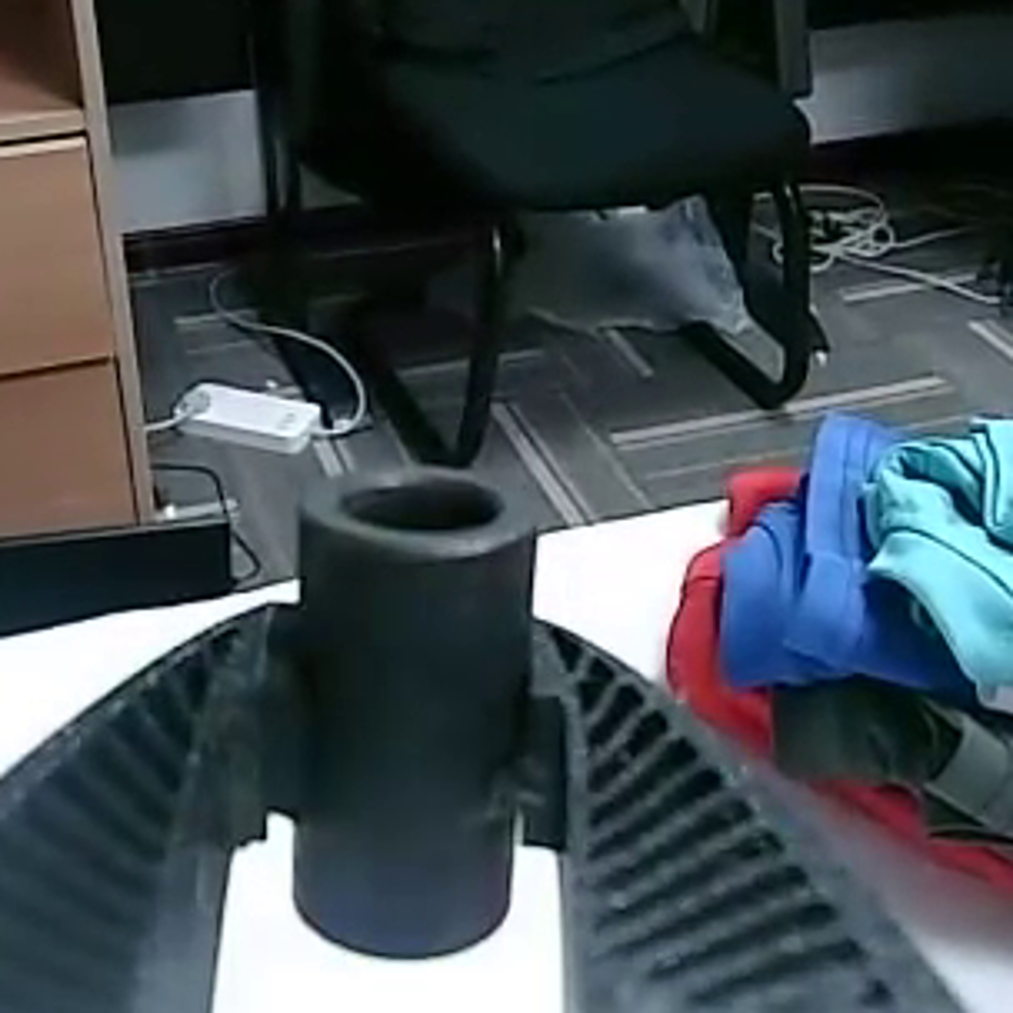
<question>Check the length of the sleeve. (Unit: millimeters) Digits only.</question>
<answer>42</answer>
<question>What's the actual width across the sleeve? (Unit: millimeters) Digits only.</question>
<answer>19</answer>
